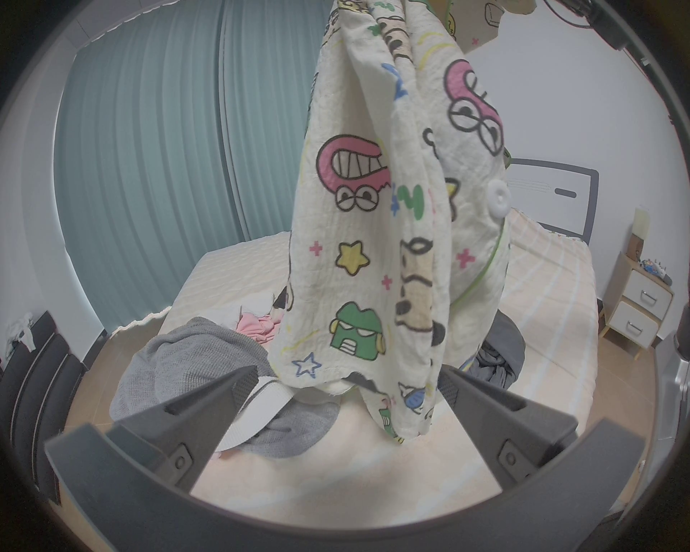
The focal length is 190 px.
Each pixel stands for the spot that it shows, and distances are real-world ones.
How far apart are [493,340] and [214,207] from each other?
1625 mm

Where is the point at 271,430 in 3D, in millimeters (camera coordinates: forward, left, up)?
(163, 81, -173)

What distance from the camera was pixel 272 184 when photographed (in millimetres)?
1312

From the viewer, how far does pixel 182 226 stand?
109.3 centimetres

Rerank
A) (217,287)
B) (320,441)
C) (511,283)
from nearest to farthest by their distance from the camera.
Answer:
(320,441) → (511,283) → (217,287)

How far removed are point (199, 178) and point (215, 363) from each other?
1.47 m

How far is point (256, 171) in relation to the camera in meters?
1.21

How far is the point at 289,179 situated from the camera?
53.65 inches

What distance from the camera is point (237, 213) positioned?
1.24m

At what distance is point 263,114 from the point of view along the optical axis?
3.455 ft

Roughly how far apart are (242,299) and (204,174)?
1.25m

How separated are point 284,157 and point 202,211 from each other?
751 millimetres

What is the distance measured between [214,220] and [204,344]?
4.532ft

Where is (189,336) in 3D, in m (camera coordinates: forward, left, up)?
(0.212, 0.223, -0.087)

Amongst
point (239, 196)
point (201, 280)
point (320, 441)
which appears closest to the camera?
point (320, 441)

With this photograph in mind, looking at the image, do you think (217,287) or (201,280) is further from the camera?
(201,280)

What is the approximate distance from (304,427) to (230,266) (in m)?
0.74

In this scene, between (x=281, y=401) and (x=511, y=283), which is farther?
(x=511, y=283)

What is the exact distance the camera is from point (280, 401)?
0.17 m

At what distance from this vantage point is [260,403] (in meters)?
0.17

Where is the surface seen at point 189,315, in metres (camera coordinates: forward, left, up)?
(0.421, 0.431, -0.111)

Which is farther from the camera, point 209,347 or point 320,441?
point 209,347

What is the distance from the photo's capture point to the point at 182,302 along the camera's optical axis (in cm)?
49.6
